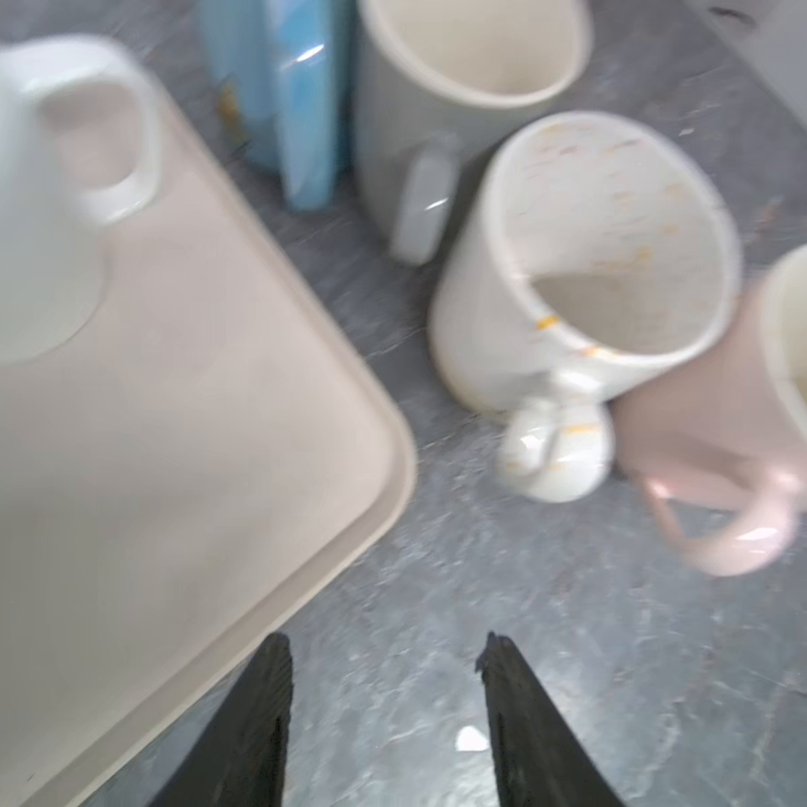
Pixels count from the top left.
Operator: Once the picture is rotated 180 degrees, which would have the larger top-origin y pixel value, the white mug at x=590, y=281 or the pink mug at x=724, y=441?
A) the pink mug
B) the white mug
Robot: B
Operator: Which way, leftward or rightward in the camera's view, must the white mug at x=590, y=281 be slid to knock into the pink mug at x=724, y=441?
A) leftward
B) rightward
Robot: B
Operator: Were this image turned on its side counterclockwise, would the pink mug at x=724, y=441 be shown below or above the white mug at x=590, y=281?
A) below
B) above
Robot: B
